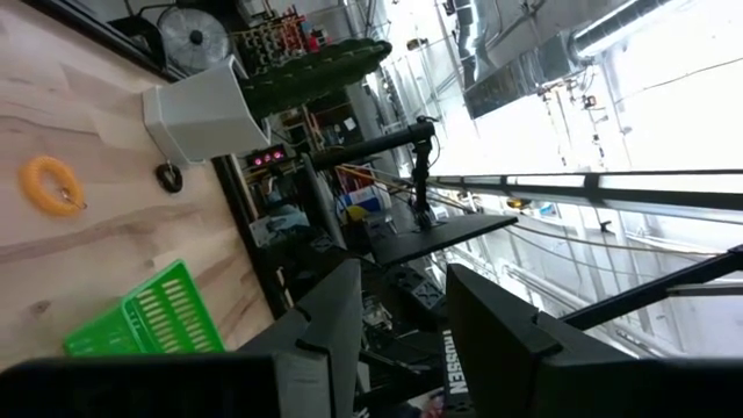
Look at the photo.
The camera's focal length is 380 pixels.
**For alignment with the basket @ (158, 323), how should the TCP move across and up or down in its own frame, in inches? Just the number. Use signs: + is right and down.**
(-8.9, 6.9)

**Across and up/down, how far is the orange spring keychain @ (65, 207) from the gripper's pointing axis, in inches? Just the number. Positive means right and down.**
(-11.2, 2.1)

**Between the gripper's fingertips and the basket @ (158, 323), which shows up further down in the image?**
the basket @ (158, 323)

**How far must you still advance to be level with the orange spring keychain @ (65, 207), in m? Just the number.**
0.213

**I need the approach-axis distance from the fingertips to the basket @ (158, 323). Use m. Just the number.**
0.214

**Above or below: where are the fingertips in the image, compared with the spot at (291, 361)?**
above

